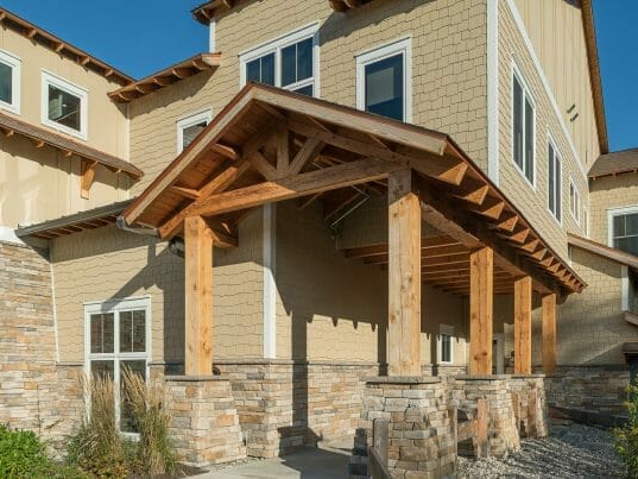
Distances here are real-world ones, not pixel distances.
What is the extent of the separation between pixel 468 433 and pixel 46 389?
842cm

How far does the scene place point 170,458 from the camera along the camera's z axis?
843cm

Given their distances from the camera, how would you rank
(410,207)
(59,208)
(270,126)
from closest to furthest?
(410,207)
(270,126)
(59,208)

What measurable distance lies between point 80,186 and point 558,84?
37.9ft

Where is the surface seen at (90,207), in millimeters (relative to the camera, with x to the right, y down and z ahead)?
(-5039, -709, 14559)

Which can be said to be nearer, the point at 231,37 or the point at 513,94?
the point at 513,94

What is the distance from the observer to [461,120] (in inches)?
418

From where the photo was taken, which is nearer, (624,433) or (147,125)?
(624,433)

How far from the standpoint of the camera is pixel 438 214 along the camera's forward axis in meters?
8.31

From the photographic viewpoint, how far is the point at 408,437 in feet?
23.0

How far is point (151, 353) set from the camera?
11.5m

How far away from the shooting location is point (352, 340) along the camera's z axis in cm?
1221

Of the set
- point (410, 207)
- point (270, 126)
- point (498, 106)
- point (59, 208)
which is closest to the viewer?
point (410, 207)

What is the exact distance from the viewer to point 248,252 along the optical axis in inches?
412

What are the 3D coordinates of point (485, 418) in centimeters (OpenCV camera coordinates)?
(233, 251, 916)

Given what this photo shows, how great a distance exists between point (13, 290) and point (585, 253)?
13192 millimetres

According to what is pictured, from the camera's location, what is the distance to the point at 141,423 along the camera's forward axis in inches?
338

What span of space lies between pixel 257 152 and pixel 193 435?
3.87 meters

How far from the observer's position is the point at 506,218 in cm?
944

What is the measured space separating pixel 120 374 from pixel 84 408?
2613mm

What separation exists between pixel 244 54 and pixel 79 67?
420 cm

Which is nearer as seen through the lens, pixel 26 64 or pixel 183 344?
pixel 183 344

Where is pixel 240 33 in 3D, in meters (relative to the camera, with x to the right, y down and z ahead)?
(-1.65, -4.33, 13.84)
